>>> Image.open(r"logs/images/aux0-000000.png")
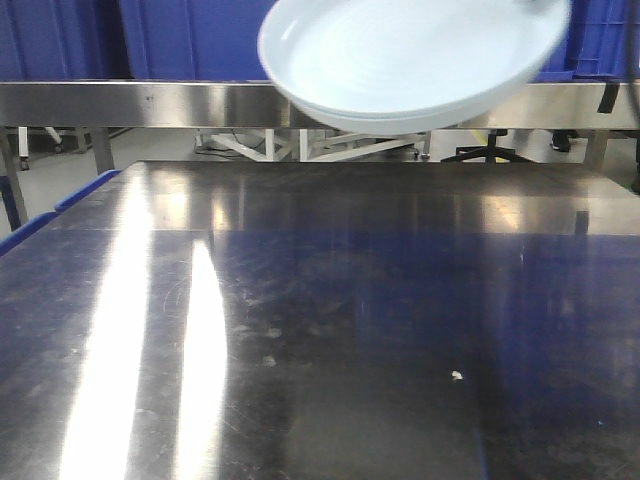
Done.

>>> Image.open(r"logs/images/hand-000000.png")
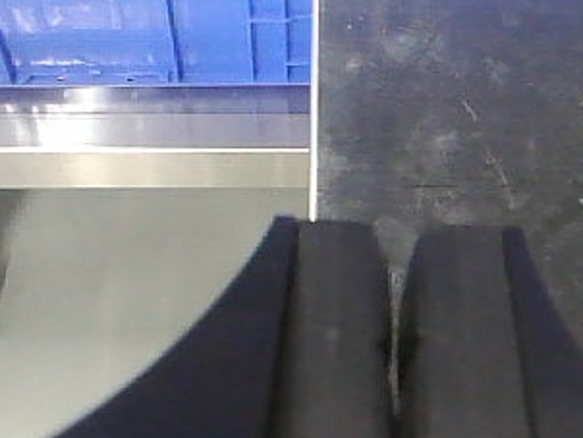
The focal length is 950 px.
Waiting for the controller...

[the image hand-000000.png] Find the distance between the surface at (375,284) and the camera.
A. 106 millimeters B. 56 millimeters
A
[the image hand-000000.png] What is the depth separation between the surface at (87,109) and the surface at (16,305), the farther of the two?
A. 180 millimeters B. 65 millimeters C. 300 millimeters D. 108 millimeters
C
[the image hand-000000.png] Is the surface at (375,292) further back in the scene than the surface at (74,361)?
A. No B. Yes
A
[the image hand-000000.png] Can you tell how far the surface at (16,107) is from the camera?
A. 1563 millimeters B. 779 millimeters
B
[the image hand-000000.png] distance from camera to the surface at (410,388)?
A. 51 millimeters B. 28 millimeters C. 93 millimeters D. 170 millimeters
C
